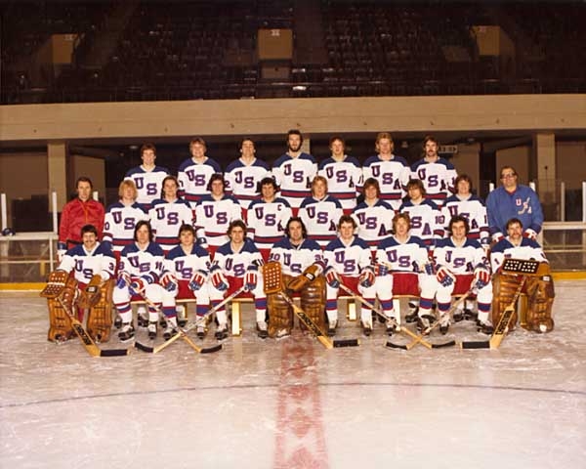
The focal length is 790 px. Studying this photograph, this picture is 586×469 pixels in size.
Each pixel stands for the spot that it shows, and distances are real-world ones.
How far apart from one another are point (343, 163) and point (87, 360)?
2424 mm

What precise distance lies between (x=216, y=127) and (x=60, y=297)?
30.1ft

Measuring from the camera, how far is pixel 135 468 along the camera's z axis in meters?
2.71

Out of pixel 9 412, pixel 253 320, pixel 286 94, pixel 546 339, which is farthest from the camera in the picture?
pixel 286 94

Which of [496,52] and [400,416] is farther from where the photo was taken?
[496,52]

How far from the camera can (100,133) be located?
14.1 metres

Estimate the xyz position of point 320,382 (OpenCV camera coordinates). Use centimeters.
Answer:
(14, 75, 400)

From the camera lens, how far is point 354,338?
207 inches

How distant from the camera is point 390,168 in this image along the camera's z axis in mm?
6004

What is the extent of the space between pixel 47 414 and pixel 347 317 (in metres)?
3.14

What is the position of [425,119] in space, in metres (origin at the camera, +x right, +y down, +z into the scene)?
(2.37, -2.05, 14.05)

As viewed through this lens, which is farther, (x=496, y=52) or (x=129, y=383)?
(x=496, y=52)

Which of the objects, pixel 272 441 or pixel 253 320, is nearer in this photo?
pixel 272 441

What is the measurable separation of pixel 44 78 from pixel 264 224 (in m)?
11.8

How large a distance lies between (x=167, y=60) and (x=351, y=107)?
5317mm

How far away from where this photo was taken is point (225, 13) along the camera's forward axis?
1981 centimetres

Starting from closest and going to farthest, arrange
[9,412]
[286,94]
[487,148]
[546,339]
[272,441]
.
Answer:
[272,441], [9,412], [546,339], [286,94], [487,148]

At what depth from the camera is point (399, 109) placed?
14086mm

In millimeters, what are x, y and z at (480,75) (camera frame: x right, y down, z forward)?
(3764, -3194, 15805)

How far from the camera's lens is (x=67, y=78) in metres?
15.9

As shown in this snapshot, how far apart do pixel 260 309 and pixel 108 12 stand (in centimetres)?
1617

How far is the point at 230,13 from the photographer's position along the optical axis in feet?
64.9

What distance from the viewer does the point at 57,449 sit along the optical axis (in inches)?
116
